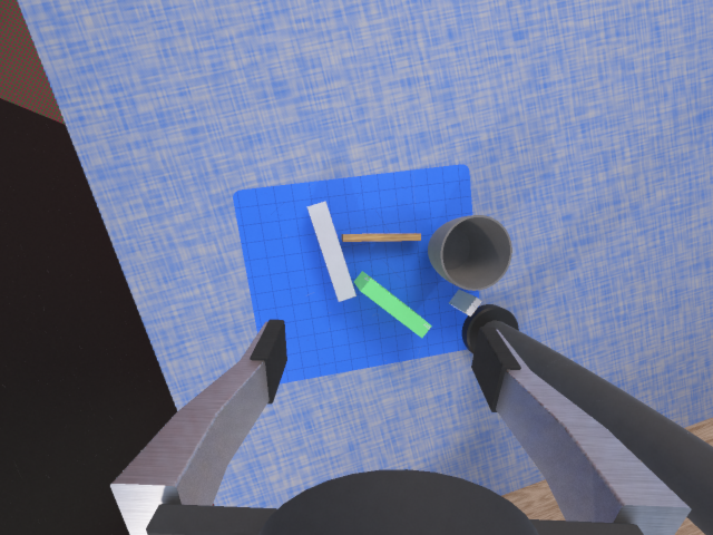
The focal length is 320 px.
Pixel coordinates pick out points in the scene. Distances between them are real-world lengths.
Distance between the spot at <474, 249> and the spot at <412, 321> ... 158 mm
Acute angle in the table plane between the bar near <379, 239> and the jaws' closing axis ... 2 degrees
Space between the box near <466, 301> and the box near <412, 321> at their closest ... 56 mm
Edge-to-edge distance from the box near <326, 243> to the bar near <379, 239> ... 7 mm
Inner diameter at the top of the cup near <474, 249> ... 93 mm
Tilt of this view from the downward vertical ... 11 degrees
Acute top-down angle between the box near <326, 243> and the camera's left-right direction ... 72 degrees
